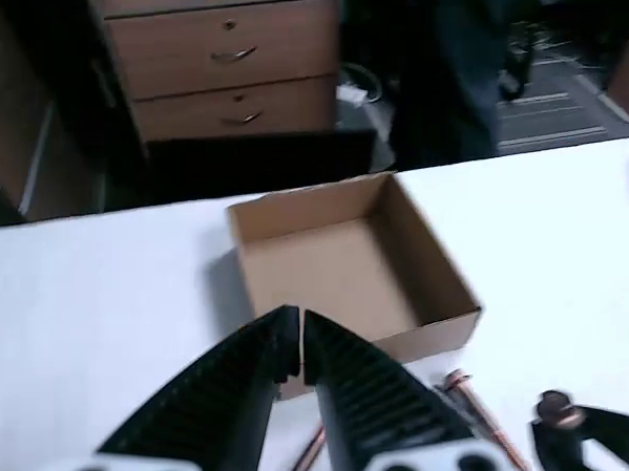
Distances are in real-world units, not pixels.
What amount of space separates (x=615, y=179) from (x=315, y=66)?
2.731ft

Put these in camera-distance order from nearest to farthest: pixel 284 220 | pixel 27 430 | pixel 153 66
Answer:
pixel 27 430, pixel 284 220, pixel 153 66

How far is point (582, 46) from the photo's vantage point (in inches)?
88.08

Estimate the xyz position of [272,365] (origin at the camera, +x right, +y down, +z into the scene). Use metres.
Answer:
(-0.010, 0.032, 0.116)

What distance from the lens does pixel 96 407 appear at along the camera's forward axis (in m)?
0.327

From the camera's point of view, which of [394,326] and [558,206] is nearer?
[394,326]

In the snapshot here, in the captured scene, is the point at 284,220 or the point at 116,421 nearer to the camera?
the point at 116,421

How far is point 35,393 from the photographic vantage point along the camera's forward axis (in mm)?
333

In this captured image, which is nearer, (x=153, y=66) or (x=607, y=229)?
(x=607, y=229)

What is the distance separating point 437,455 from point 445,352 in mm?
292

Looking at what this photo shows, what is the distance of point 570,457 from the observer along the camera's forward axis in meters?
0.199

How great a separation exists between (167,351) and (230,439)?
0.291 metres

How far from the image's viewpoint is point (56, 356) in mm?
353

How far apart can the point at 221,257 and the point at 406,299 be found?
163 mm

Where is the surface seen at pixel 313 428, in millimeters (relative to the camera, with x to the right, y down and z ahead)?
(-1, 129, 316)

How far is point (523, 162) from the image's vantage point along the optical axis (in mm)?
495

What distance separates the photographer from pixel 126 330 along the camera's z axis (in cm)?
36.6

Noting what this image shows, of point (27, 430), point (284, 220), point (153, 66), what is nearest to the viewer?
point (27, 430)

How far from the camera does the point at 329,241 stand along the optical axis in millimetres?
423

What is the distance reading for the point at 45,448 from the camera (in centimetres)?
30.8

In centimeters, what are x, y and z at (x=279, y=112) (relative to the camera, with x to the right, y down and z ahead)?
(-9.0, -32.1, 124.6)

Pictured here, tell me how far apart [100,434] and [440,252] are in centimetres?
26.7

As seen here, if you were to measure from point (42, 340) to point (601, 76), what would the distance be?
2360mm
